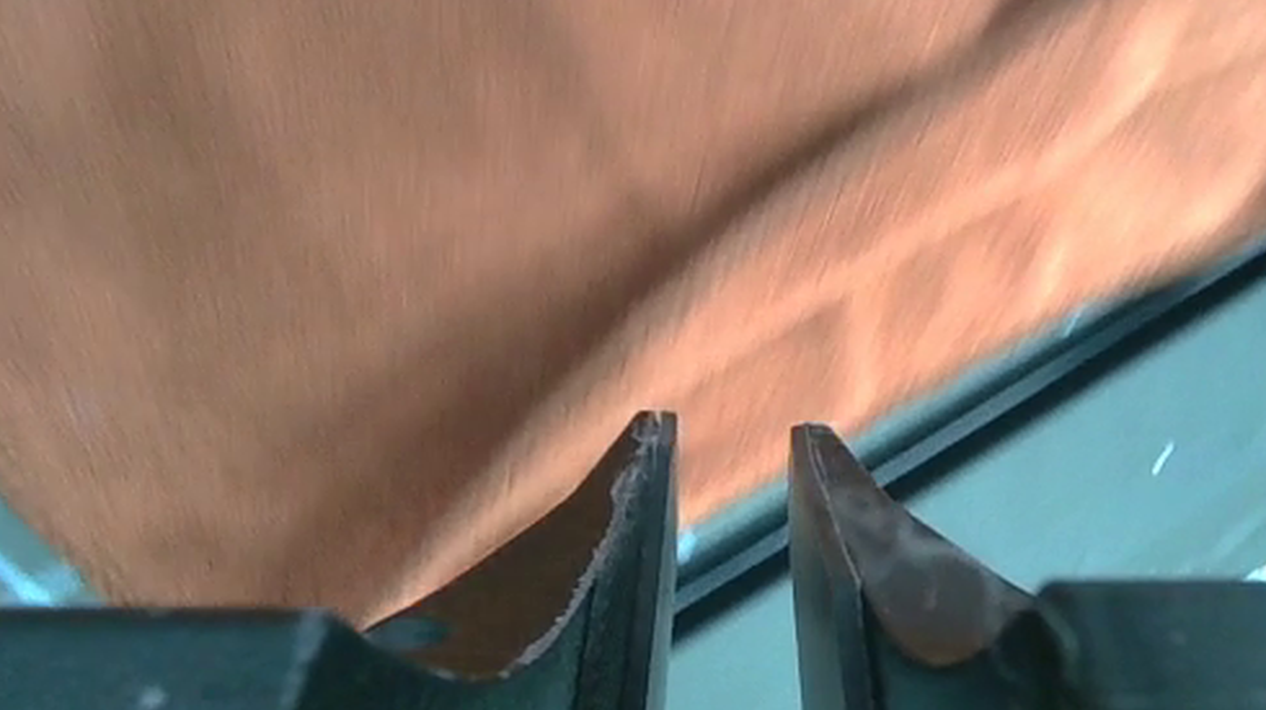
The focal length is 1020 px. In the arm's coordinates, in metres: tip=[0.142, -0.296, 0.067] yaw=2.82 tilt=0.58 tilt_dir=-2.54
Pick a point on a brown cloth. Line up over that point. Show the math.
Brown cloth: pixel (445, 83)
Going straight down, the gripper lands at: (625, 304)
Offset right in the image ≈ -0.028 m
Offset up in the image ≈ 0.044 m
Image right, in the arm's axes = (cos(yaw), sin(yaw)) = (cos(2.82), sin(2.82)) = (-0.949, 0.316)
Image up, in the arm's axes = (-sin(yaw), cos(yaw)) = (-0.316, -0.949)
Move = offset right × image right + offset up × image up = -0.028 × (-0.949, 0.316) + 0.044 × (-0.316, -0.949) = (0.013, -0.051) m
New position = tip + move = (0.142, -0.296) + (0.013, -0.051) = (0.155, -0.347) m
Length of the move = √(0.013² + (-0.051)²) = 0.053 m
Lined up before moving (within 0.02 m)? 0.053 ≥ 0.02, so no
